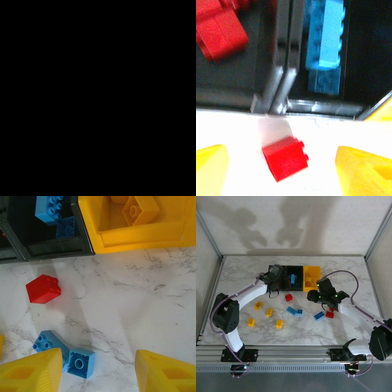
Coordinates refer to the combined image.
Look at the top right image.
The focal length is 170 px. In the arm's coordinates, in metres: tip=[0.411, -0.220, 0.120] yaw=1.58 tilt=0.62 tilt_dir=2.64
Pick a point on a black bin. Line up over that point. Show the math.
Black bin: pixel (199, 89)
Spot straight below the gripper: (252, 128)
Gap right in the picture ≈ -0.052 m
Gap up in the picture ≈ 0.040 m
Picture right, in the arm's axes = (cos(yaw), sin(yaw)) = (cos(1.58), sin(1.58)) = (-0.009, 1.000)
Picture up, in the arm's axes = (-sin(yaw), cos(yaw)) = (-1.000, -0.009)
Move = gap right × picture right + gap up × picture up = -0.052 × (-0.009, 1.000) + 0.040 × (-1.000, -0.009) = (-0.040, -0.052) m
Target = tip + move = (0.411, -0.220) + (-0.040, -0.052) = (0.371, -0.272) m
Distance to move = √((-0.040)² + (-0.052)²) = 0.066 m
Lined up already (within 0.02 m)? 0.066 ≥ 0.02, so no
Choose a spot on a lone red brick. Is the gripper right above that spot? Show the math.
Lone red brick: pixel (285, 158)
Spot straight below the gripper: (252, 128)
Gap right in the picture ≈ 0.029 m
Gap up in the picture ≈ -0.028 m
Picture right, in the arm's axes = (cos(yaw), sin(yaw)) = (cos(1.58), sin(1.58)) = (-0.009, 1.000)
Picture up, in the arm's axes = (-sin(yaw), cos(yaw)) = (-1.000, -0.009)
Move = gap right × picture right + gap up × picture up = 0.029 × (-0.009, 1.000) + (-0.028) × (-1.000, -0.009) = (0.028, 0.029) m
Target = tip + move = (0.411, -0.220) + (0.028, 0.029) = (0.439, -0.191) m
Distance to move = √(0.028² + 0.029²) = 0.040 m
Lined up (within 0.02 m)? 0.040 ≥ 0.02, so no
